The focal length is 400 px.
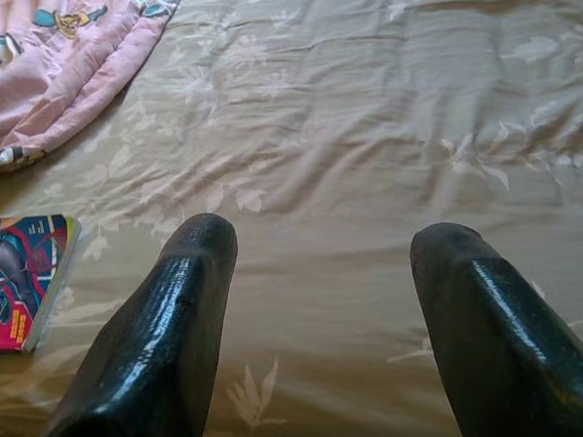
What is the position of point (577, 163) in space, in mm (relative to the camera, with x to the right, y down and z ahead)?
(317, -61, 422)

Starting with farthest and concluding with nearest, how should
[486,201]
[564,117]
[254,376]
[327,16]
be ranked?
[327,16] > [564,117] > [486,201] > [254,376]

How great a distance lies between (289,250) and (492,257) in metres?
0.334

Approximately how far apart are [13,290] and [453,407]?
460mm

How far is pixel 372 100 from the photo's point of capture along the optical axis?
52.1 centimetres

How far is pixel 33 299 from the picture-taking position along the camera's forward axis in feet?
1.301

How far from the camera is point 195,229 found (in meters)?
0.091

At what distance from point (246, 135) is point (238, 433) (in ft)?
1.126

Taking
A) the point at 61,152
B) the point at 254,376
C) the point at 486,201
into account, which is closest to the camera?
the point at 254,376

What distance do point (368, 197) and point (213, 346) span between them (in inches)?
14.51

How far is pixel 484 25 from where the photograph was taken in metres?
0.592

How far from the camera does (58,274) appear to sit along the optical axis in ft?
1.355

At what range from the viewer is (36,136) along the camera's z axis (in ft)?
1.680

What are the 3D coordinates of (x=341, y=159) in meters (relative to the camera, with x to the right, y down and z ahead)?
(0.060, -0.070, 0.466)

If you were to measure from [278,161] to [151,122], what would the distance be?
8.01 inches

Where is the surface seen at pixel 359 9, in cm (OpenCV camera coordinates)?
(11.5, -35.6, 65.5)

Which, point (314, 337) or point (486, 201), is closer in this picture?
point (314, 337)

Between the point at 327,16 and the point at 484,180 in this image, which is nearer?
the point at 484,180

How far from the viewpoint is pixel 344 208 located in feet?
1.401

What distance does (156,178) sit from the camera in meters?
0.482

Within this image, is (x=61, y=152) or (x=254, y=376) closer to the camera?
(x=254, y=376)

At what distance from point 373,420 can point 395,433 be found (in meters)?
0.022

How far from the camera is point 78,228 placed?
44.6cm
